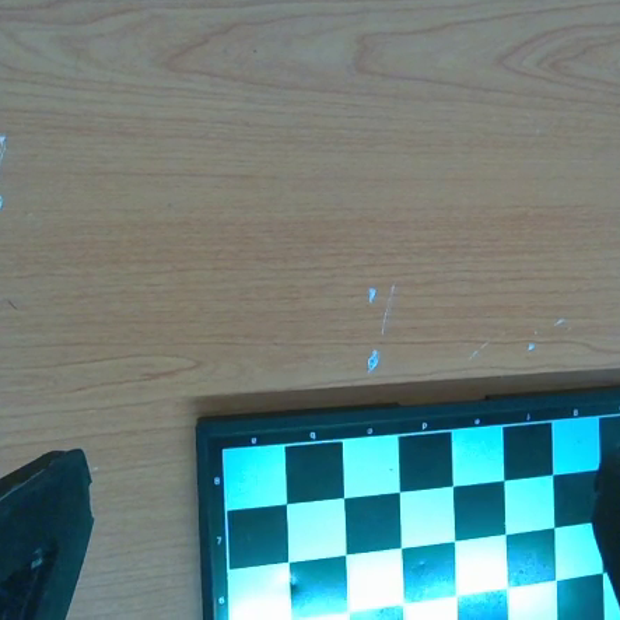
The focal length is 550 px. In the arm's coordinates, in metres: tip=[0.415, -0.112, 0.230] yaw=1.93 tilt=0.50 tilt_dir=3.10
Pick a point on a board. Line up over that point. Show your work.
Board: pixel (389, 511)
Spot straight below the gripper: (263, 359)
Offset right in the image ≈ 0.068 m
Offset up in the image ≈ -0.084 m
Image right, in the arm's axes = (cos(yaw), sin(yaw)) = (cos(1.93), sin(1.93)) = (-0.352, 0.936)
Image up, in the arm's axes = (-sin(yaw), cos(yaw)) = (-0.936, -0.352)
Move = offset right * image right + offset up * image up = 0.068 * (-0.352, 0.936) + (-0.084) * (-0.936, -0.352) = (0.055, 0.093) m
Target = tip + move = (0.415, -0.112) + (0.055, 0.093) = (0.470, -0.019) m
Distance to move = sqrt(0.055^2 + 0.093^2) = 0.108 m
Lined up to begin with (within 0.02 m)? 0.108 >= 0.02, so no
